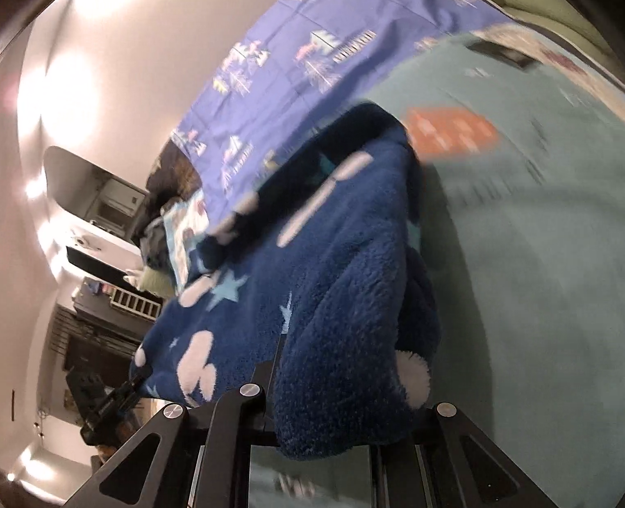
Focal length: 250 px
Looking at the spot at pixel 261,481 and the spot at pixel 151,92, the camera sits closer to the spot at pixel 261,481.
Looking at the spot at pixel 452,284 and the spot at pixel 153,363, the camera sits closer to the spot at pixel 452,284.
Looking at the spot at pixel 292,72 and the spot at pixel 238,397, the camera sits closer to the spot at pixel 238,397.
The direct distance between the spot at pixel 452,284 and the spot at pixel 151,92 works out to 167.9 centimetres.
